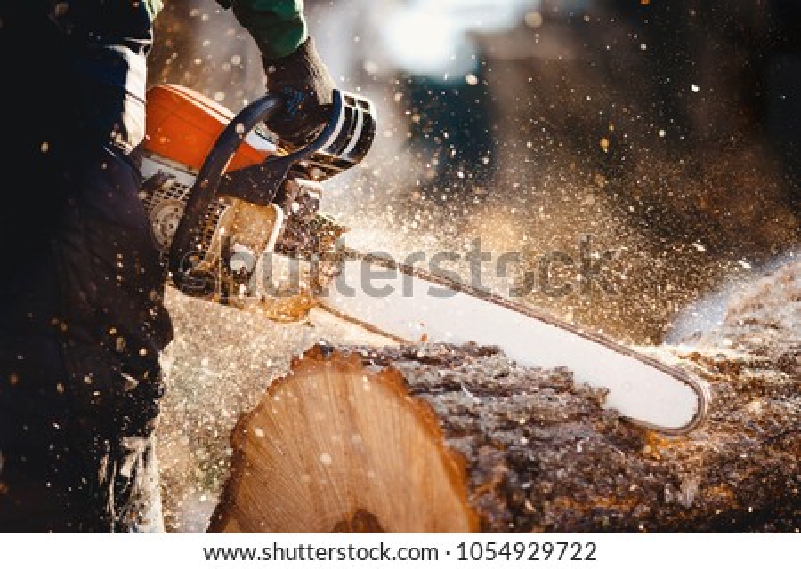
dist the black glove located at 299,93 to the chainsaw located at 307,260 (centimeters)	23
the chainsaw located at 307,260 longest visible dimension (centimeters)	84
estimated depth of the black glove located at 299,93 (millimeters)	1020
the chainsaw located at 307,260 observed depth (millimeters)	1067
